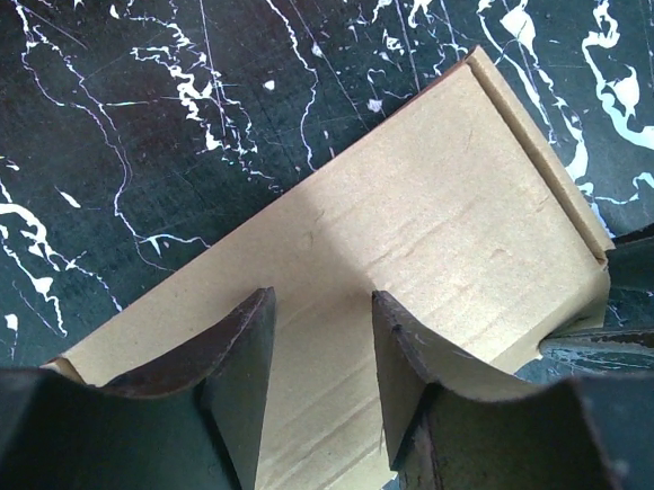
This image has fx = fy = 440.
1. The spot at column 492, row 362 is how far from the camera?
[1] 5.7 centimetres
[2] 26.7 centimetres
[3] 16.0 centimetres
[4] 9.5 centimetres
3
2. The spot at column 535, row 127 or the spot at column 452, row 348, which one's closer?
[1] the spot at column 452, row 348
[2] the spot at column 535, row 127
1
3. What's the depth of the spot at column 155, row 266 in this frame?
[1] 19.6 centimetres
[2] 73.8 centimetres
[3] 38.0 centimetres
1
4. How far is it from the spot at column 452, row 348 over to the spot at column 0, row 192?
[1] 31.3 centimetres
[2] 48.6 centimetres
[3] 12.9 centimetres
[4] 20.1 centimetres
4
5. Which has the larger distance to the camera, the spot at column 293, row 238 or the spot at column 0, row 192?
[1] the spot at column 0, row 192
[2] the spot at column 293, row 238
1
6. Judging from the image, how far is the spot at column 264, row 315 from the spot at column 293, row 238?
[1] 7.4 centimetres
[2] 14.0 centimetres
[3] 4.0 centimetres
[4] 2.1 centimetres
3
